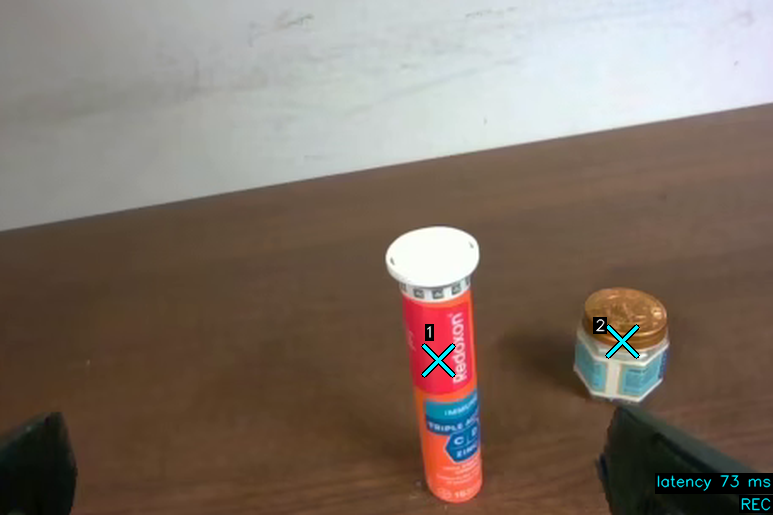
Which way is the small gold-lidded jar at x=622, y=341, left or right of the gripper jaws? Right
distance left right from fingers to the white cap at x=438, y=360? Right: 3.7 cm
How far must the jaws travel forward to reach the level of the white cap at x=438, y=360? Approximately 9.8 cm
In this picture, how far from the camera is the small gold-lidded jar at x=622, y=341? Approximately 27.2 cm
